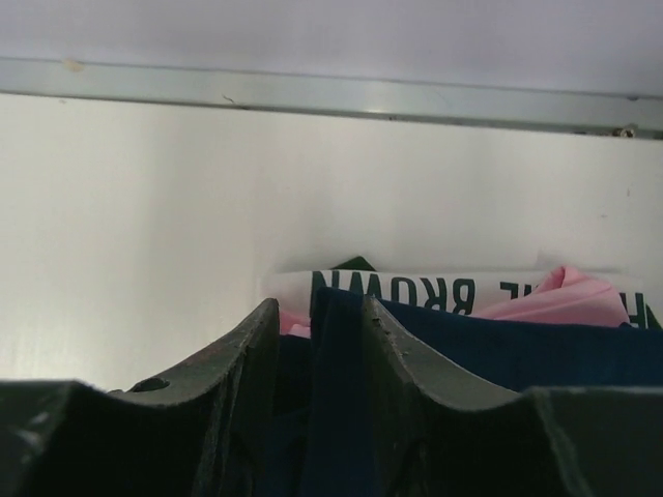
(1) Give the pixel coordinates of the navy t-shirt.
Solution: (497, 342)
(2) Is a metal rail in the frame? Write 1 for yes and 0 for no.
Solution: 1
